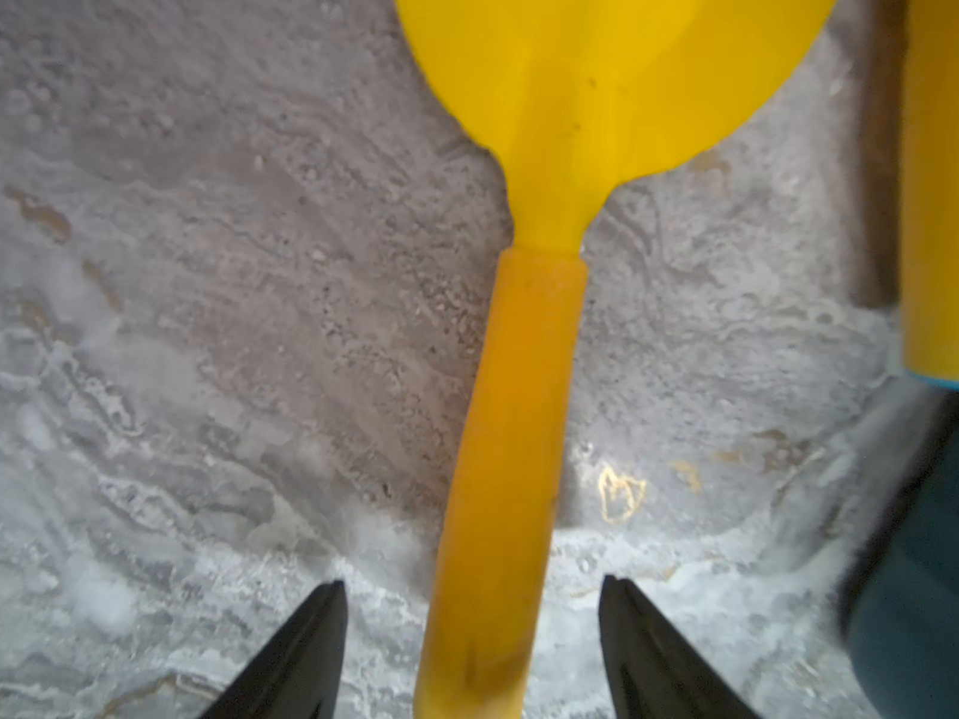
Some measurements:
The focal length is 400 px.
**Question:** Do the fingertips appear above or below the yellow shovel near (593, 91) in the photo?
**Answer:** The fingertips appear below the yellow shovel near (593, 91) in the photo.

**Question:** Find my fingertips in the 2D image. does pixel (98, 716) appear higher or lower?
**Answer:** In the 2D image, pixel (98, 716) appears lower than the fingertips.

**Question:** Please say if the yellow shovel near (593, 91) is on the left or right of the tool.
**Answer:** For the yellow shovel near (593, 91), it's right.

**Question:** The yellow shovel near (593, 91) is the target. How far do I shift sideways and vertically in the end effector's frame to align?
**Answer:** Go 2 cm right and 10 cm up.

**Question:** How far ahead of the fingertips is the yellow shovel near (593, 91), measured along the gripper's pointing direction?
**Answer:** 2 cm from the fingertips.

